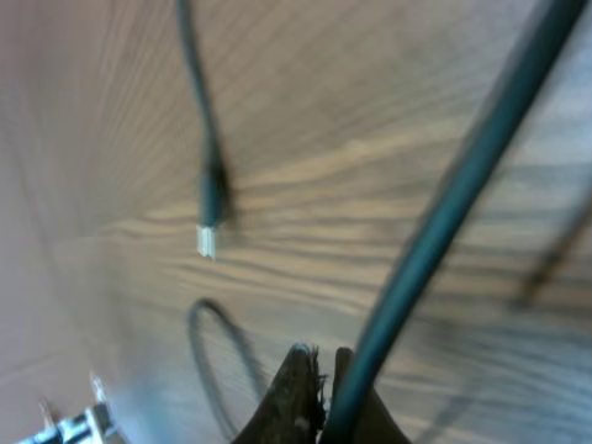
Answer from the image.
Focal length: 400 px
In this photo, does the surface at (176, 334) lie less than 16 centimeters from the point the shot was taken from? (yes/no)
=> no
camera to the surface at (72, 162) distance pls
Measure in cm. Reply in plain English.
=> The range from the camera to the surface at (72, 162) is 44.8 centimeters.
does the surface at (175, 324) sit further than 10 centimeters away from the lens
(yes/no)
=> yes
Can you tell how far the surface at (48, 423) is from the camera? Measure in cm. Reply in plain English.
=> The surface at (48, 423) has a depth from the camera of 91.4 centimeters.
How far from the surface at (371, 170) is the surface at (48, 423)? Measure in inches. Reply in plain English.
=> Going straight from the surface at (48, 423) to the surface at (371, 170) covers 42.3 inches.
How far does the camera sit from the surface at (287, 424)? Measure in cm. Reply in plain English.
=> In camera coordinates, the surface at (287, 424) has a depth of 6.1 centimeters.
